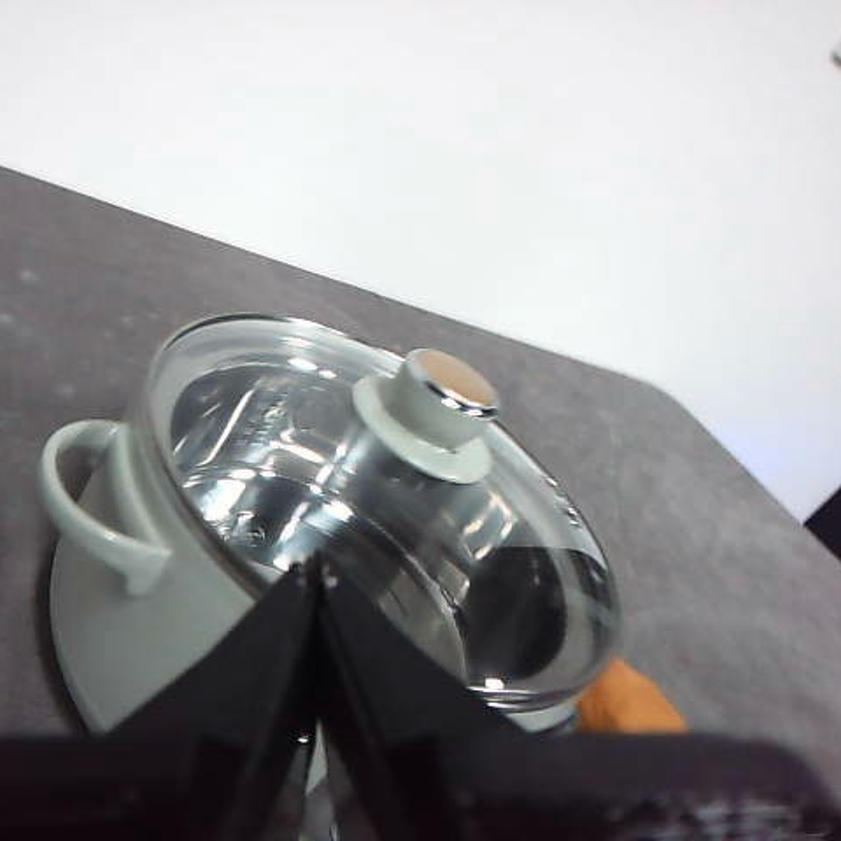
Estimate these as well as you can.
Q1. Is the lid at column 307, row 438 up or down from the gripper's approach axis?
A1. down

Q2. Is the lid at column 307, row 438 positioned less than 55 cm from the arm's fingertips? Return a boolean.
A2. true

